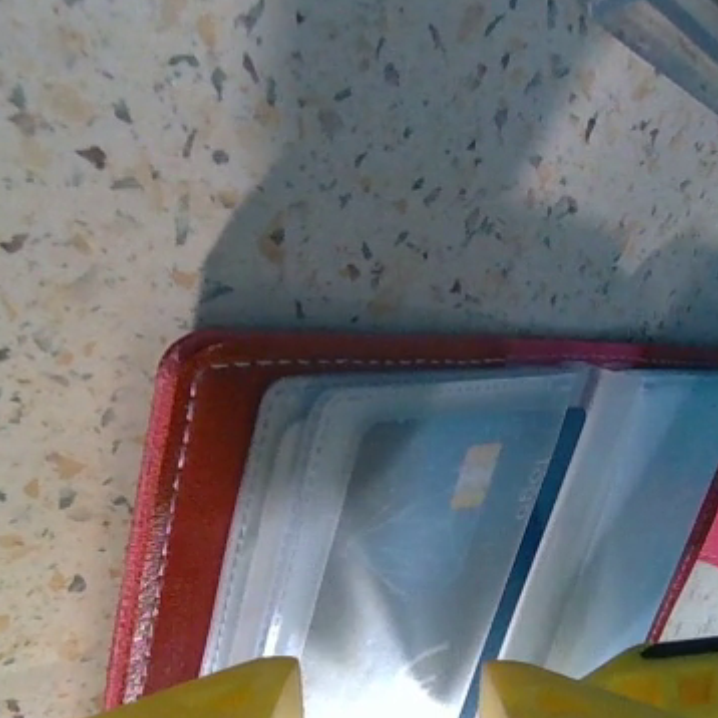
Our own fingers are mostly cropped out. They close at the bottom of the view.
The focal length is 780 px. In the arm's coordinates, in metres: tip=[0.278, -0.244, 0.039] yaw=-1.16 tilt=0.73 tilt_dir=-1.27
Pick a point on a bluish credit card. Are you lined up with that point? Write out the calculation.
Bluish credit card: pixel (440, 516)
Going straight down, the gripper lands at: (292, 608)
Error right in the picture ≈ 0.027 m
Error up in the picture ≈ 0.002 m
Picture right, in the arm's axes = (cos(yaw), sin(yaw)) = (cos(-1.16), sin(-1.16)) = (0.399, -0.917)
Picture up, in the arm's axes = (-sin(yaw), cos(yaw)) = (0.917, 0.399)
Move = error right · picture right + error up · picture up = 0.027 · (0.399, -0.917) + 0.002 · (0.917, 0.399) = (0.013, -0.024) m
New position = tip + move = (0.278, -0.244) + (0.013, -0.024) = (0.291, -0.268) m
Length of the move = √(0.013² + (-0.024)²) = 0.027 m
Lined up (within 0.02 m)? 0.027 ≥ 0.02, so no
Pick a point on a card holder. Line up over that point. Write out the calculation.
Card holder: pixel (189, 506)
Going straight down, the gripper lands at: (292, 608)
Error right in the picture ≈ -0.011 m
Error up in the picture ≈ 0.021 m
Picture right, in the arm's axes = (cos(yaw), sin(yaw)) = (cos(-1.16), sin(-1.16)) = (0.399, -0.917)
Picture up, in the arm's axes = (-sin(yaw), cos(yaw)) = (0.917, 0.399)
Move = error right · picture right + error up · picture up = -0.011 · (0.399, -0.917) + 0.021 · (0.917, 0.399) = (0.015, 0.018) m
New position = tip + move = (0.278, -0.244) + (0.015, 0.018) = (0.293, -0.226) m
Length of the move = √(0.015² + 0.018²) = 0.023 m
Lined up already (within 0.02 m)? 0.023 ≥ 0.02, so no
